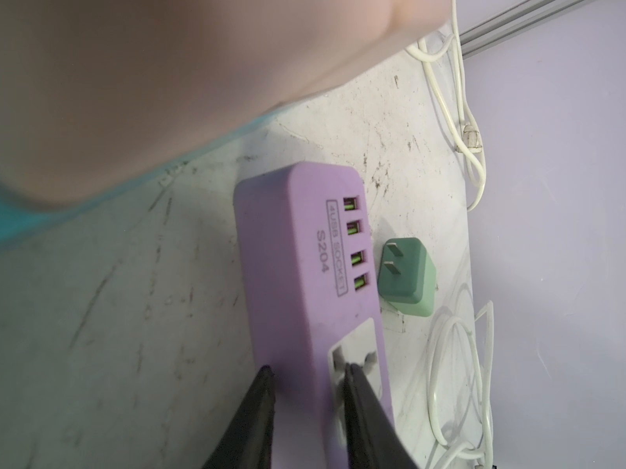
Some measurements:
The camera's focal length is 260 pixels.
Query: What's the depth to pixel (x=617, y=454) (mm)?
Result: Estimated at 382 millimeters.
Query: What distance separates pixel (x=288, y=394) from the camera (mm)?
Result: 92 millimeters from the camera.
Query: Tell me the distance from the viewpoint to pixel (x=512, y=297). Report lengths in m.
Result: Its depth is about 0.459 meters.
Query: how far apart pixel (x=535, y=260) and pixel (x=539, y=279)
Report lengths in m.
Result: That's roughly 0.028 meters.
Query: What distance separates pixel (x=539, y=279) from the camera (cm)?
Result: 43.9 centimeters from the camera.
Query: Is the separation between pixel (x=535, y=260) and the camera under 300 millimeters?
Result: No
